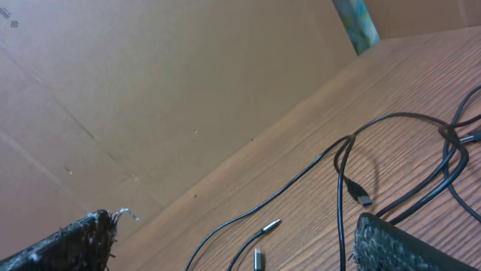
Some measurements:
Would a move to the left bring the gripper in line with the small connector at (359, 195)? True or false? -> False
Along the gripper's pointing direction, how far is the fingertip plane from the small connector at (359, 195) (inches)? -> 6.7
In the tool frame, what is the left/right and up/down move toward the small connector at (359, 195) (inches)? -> right 5.9 / down 4.8
